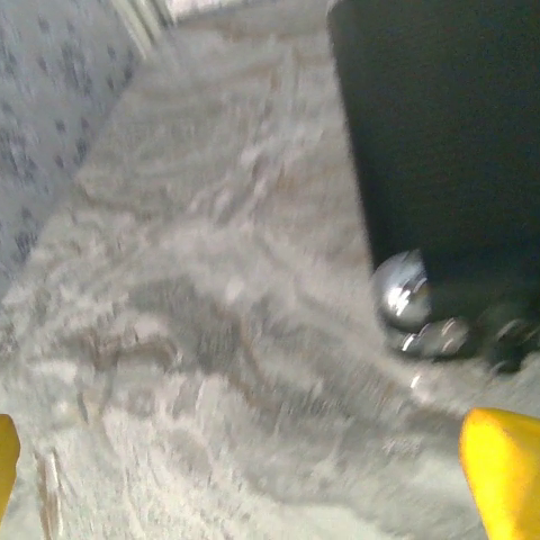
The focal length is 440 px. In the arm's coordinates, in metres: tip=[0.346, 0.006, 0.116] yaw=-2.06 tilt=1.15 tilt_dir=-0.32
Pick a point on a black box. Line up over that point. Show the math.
Black box: at (460, 124)
Spot straight below the gripper: (326, 516)
Error right in the image ≈ 0.077 m
Error up in the image ≈ 0.111 m
Image right, in the arm's axes = (cos(yaw), sin(yaw)) = (cos(-2.06), sin(-2.06)) = (-0.470, -0.883)
Image up, in the arm's axes = (-sin(yaw), cos(yaw)) = (0.883, -0.470)
Move = error right × image right + error up × image up = 0.077 × (-0.470, -0.883) + 0.111 × (0.883, -0.470) = (0.062, -0.120) m
Target = tip + move = (0.346, 0.006) + (0.062, -0.120) = (0.408, -0.114) m
Distance to move = √(0.062² + (-0.120)²) = 0.135 m
Lined up already (within 0.02 m)? 0.135 ≥ 0.02, so no
